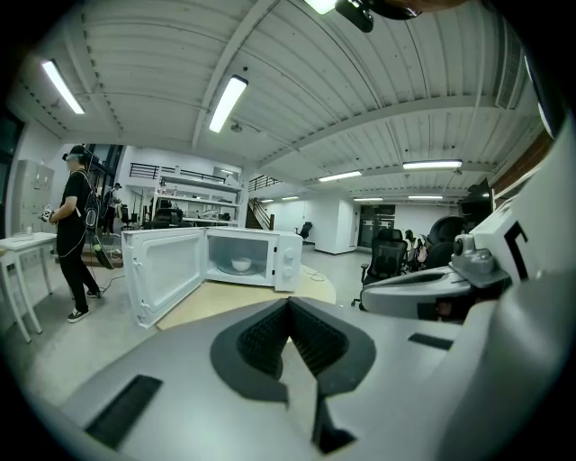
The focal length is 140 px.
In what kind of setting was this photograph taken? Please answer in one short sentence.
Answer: The photograph was taken in a large indoor workspace with a white ceiling and fluorescent lights.
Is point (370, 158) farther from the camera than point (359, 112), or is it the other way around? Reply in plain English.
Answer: Comparing how far point (370, 158) and point (359, 112) are from the camera, the farther is point (370, 158).
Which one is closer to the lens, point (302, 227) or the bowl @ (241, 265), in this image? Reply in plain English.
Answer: Point (302, 227) and the bowl @ (241, 265) differ in depth, and the closer of them is the bowl @ (241, 265).
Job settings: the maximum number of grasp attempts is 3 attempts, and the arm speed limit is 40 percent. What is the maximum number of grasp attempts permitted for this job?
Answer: 3 attempts
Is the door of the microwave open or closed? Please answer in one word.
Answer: Open
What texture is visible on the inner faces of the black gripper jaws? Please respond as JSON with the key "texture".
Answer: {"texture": "ridged"}
